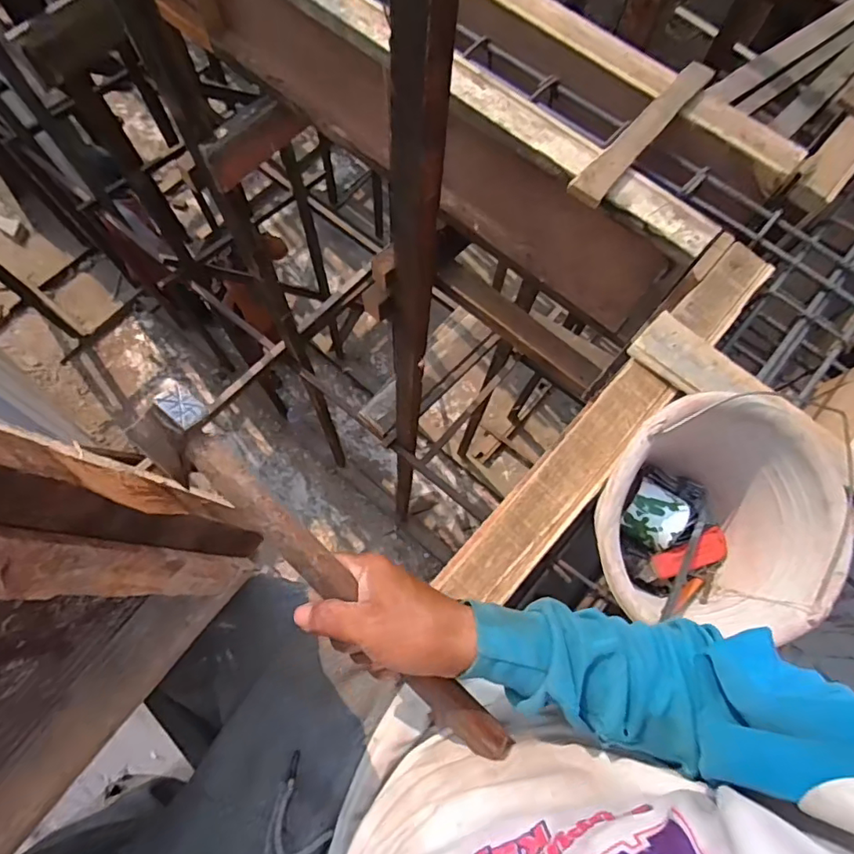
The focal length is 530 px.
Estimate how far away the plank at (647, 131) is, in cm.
84.1
